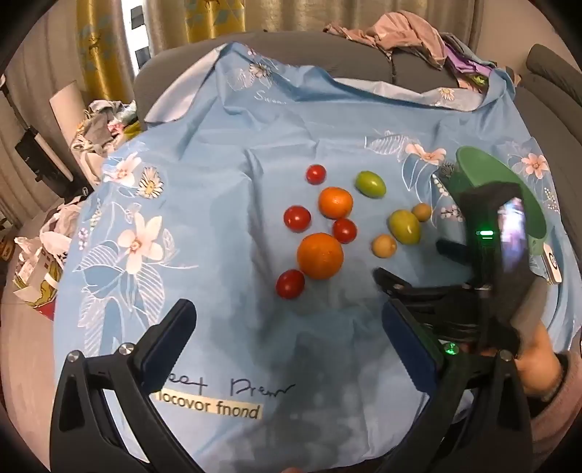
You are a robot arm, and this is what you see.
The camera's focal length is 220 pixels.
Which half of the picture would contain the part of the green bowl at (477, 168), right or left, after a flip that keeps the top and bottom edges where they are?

Left

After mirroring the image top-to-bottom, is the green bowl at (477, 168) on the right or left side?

Right

